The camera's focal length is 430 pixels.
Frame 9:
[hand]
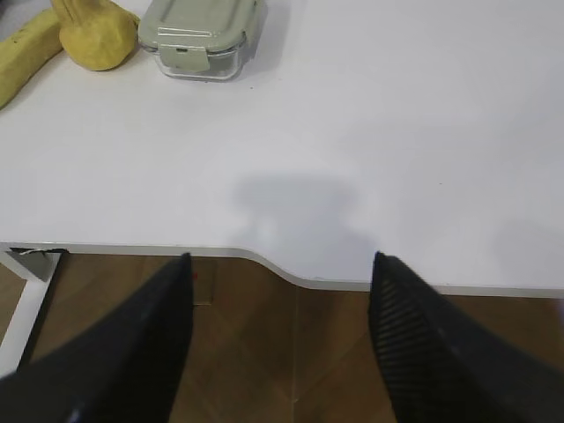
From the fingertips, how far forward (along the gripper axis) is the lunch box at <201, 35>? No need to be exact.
~32 cm

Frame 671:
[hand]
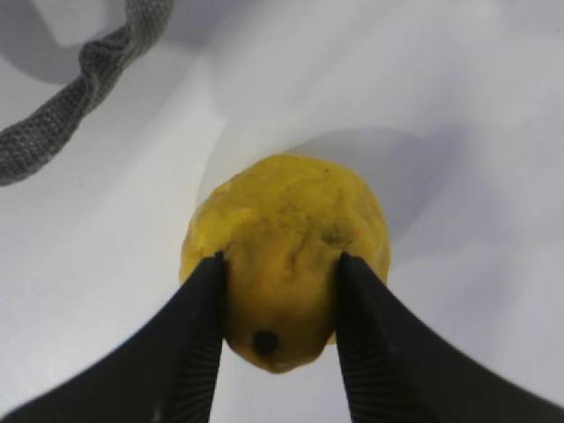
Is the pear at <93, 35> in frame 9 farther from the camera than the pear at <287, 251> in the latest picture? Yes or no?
yes

